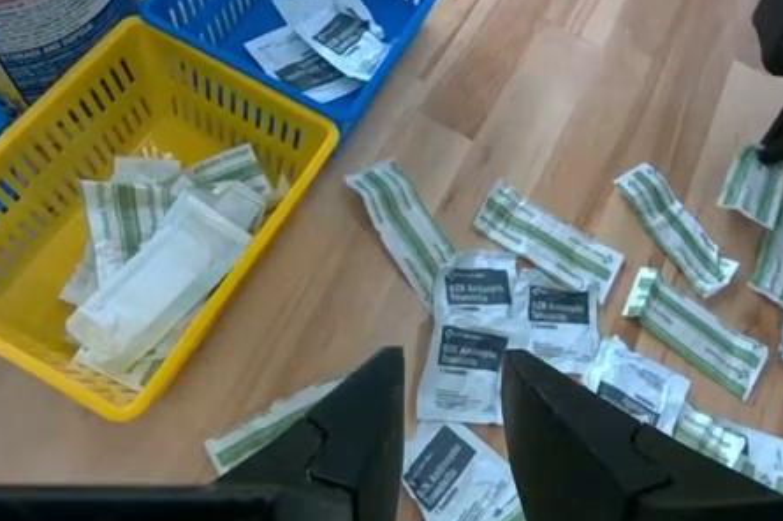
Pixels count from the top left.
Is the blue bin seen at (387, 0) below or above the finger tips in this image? Above.
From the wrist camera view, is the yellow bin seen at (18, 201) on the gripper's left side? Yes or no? Yes.
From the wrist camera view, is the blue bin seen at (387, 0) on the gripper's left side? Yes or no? Yes.
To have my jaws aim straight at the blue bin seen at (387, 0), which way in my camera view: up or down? Up.
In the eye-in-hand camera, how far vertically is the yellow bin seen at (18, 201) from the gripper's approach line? 0.5 cm up.
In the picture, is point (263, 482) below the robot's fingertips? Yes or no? Yes.
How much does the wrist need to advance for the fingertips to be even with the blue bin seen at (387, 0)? 29.9 cm.
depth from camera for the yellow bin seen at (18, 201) 24.5 cm.
